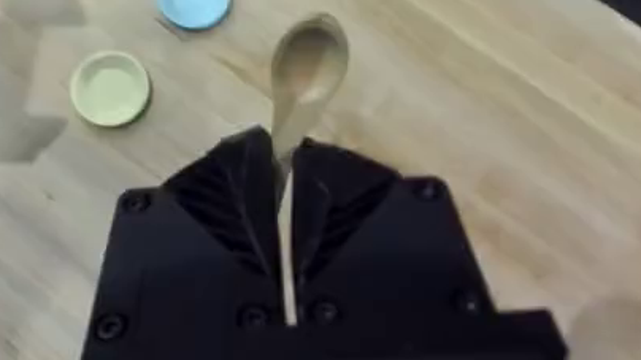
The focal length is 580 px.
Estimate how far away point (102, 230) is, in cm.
57.4
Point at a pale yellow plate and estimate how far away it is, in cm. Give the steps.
Position in the image: (110, 86)
Opposite edges: (83, 62), (137, 116)
Size in the image = √((137 − 83)² + (116 − 62)²) = 76 px
Actual size ≈ 8.2 cm
Depth = focal length × actual size ÷ size in the image = 580 × 8.2 ÷ 76 = 62.6 cm
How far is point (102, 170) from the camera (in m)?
0.59
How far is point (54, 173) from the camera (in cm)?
58.6
